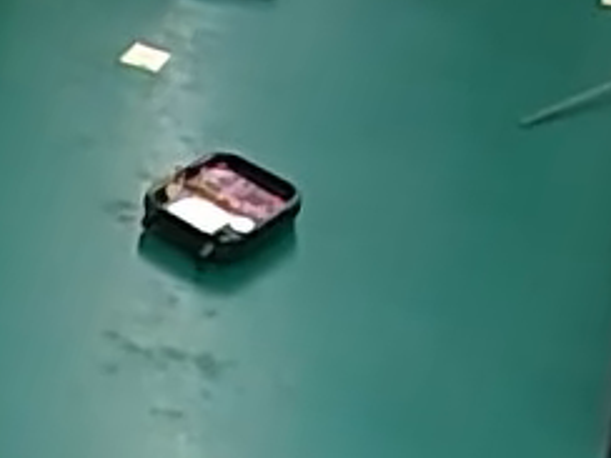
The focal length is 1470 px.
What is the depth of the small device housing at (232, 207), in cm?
46.3
